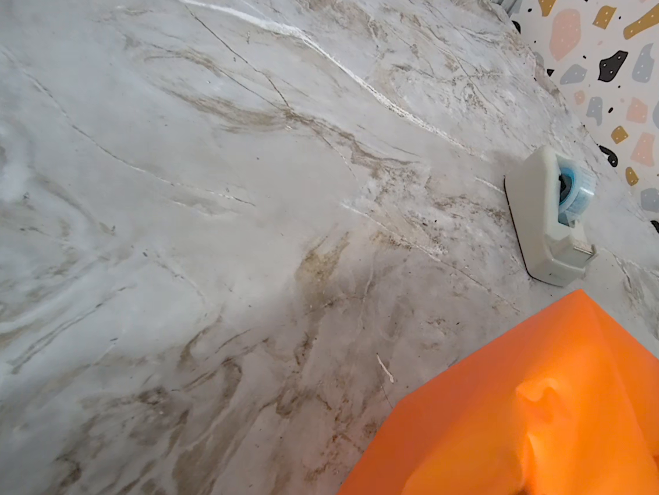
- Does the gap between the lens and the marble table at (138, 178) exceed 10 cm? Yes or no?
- yes
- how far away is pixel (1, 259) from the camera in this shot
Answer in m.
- 0.199 m
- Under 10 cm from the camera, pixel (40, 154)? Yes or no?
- no
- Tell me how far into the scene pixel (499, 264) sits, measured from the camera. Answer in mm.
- 322 mm
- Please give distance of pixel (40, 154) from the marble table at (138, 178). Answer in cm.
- 4.3 cm
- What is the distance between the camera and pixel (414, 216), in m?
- 0.312 m
